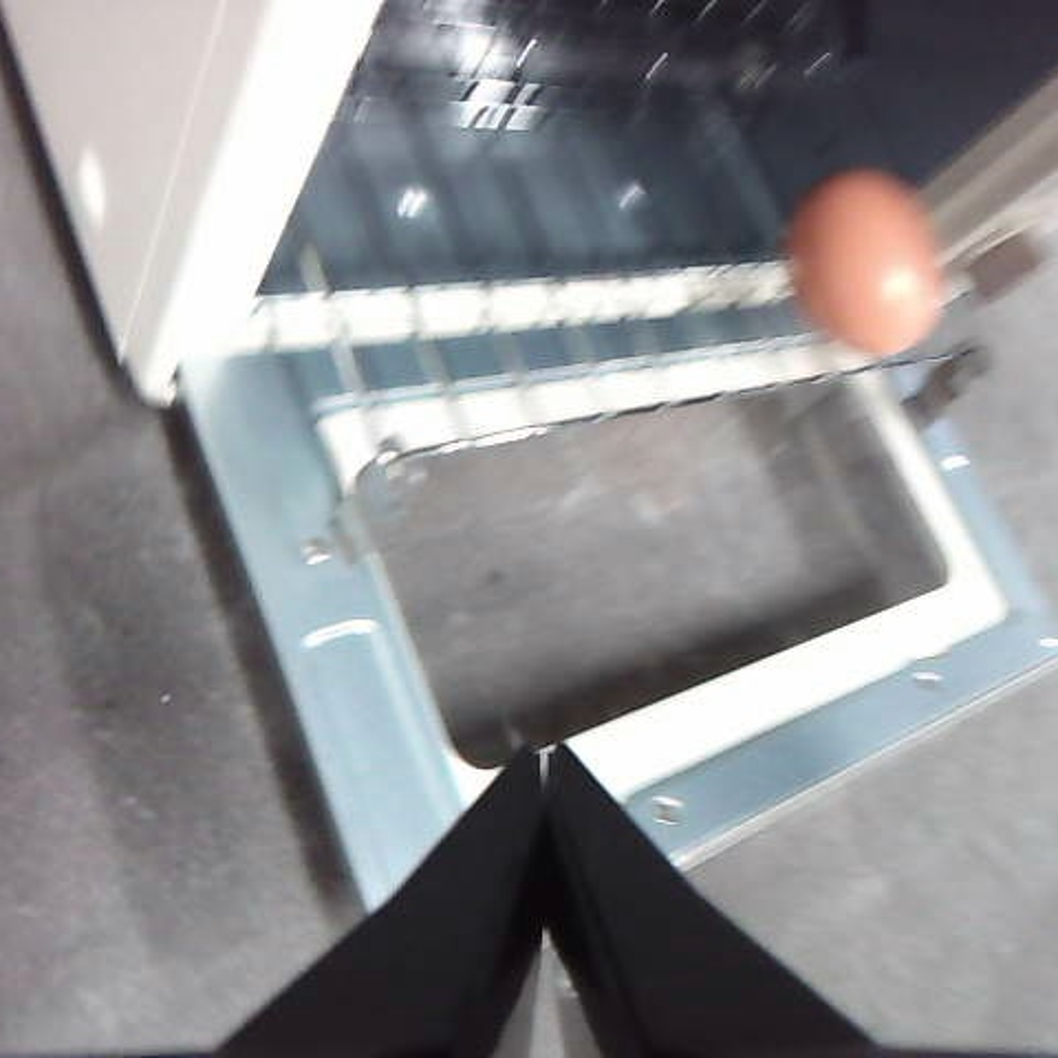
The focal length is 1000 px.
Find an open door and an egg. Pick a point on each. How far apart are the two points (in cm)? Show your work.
Open door: pixel (792, 730), depth ~ 30.5 cm
Egg: pixel (865, 263), depth ~ 32.8 cm
Gap across the image ~ 15.1 cm
Depth gap = 32.8 - 30.5 = 2.3 cm
Distance = sqrt(gap across the image**2 + depth gap**2) = sqrt(15.1**2 + 2.3**2) = 15.3 cm
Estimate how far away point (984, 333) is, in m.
0.534
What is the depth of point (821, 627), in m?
0.388
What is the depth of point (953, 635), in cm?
36.0
